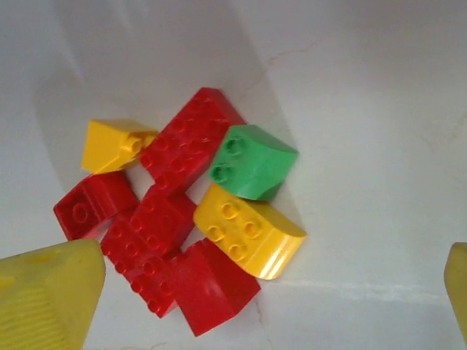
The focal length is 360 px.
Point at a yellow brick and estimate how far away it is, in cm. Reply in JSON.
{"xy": [249, 230], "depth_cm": 19.1}
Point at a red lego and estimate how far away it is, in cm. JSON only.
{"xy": [102, 195], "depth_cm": 23.1}
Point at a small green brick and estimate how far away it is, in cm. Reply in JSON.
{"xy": [252, 163], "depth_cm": 18.3}
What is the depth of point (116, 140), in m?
0.209
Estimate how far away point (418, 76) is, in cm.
17.4
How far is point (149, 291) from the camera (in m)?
0.218
